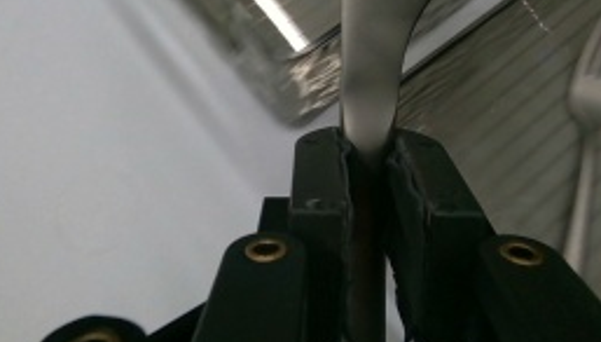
in the picture how much farther away the point at x=188, y=200 is than the point at x=342, y=326
Answer in inches.
=> 6
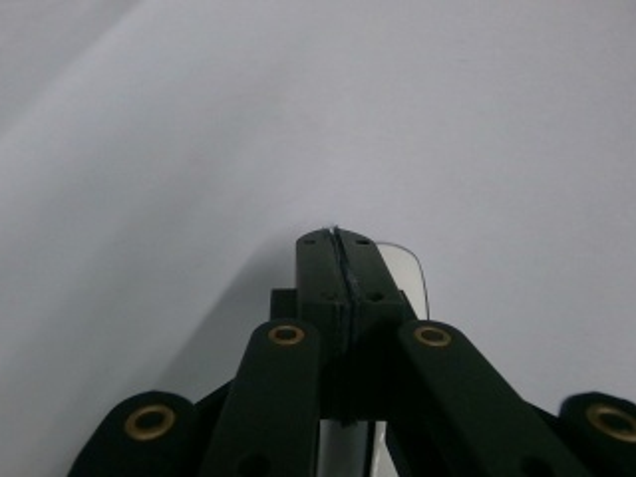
in the picture how much farther away the point at x=501, y=40 is than the point at x=340, y=130
Answer in inches.
=> 1
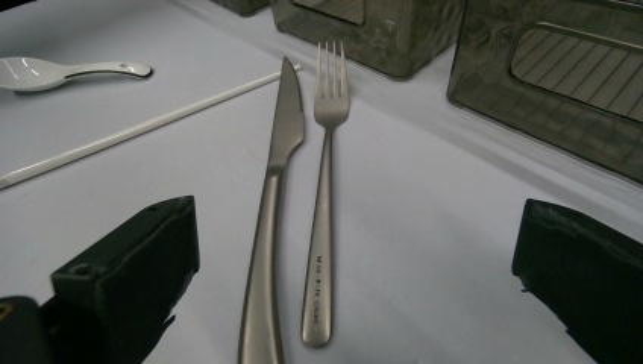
in the picture how much farther away the point at x=285, y=62 is than the point at x=499, y=69
Answer in inches.
=> 3
